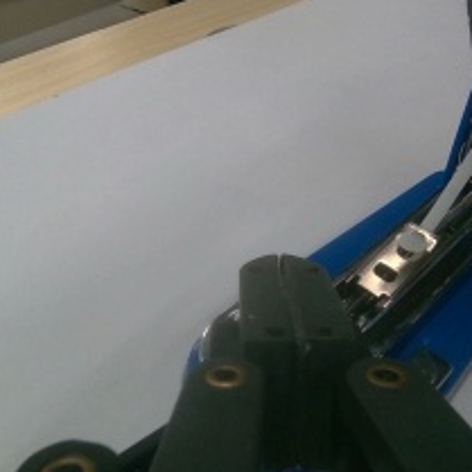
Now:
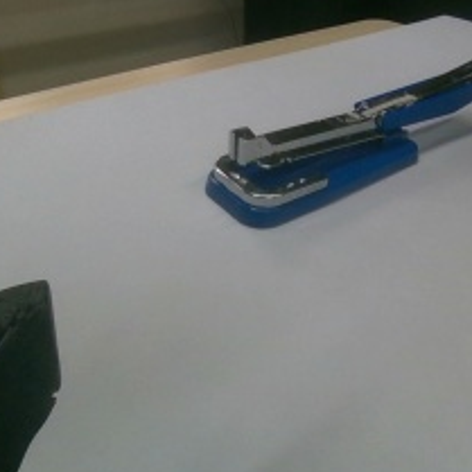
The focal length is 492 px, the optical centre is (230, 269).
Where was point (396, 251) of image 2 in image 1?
out of view
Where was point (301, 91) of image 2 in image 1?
[301, 97]
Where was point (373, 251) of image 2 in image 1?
out of view
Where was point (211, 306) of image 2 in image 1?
out of view
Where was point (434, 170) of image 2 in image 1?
out of view
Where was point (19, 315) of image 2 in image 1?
on the gripper
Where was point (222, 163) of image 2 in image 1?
[222, 353]
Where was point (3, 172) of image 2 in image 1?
out of view
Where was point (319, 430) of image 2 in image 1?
out of view
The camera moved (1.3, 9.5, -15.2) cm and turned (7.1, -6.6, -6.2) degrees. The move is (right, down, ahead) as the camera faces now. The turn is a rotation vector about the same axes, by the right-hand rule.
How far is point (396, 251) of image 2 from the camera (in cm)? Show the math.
In image 1: out of view, so can't triangulate
Depth ≈ 24.2 cm
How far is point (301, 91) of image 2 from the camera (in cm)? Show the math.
In image 1: (301, 97)
Lens distortion: small
With the camera's turn undone = (301, 97) rotated by (-7.1, 6.6, 6.2) degrees = (372, 171)
Parallax in y = 171 - 91 = 80 px
Pixels from centre = 171 - 269 = -98 px
Depth = (focal length × move down - pixels from centre × move ahead) / parallax = (492 × 9.5 - (-98) × (-15.2)) / 80 = (4674 - 1489.6) / 80 = 3184.4 / 80 = 39.8 cm
